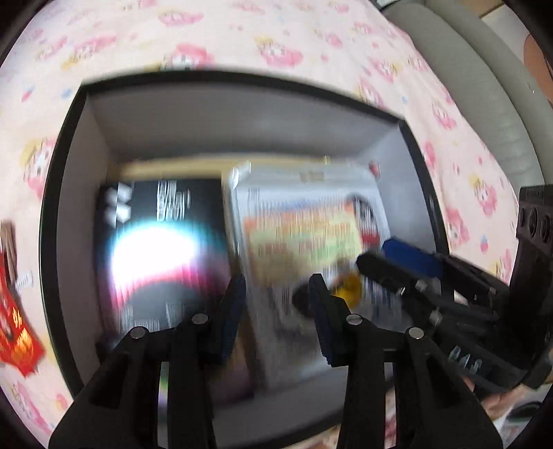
Query: Pixel [303, 102] — depth in millimetres?
Result: 154mm
Query: Pixel [408, 70] — depth in millimetres?
Result: 361mm
Query: Pixel [207, 131] — depth in millimetres?
Result: 166mm
Query: Pixel [187, 274] — depth in millimetres?
Result: 133mm
Query: Pixel [309, 72] — depth in millimetres?
Result: 275mm
Query: Pixel [415, 203] — depth in millimetres?
Result: 178mm
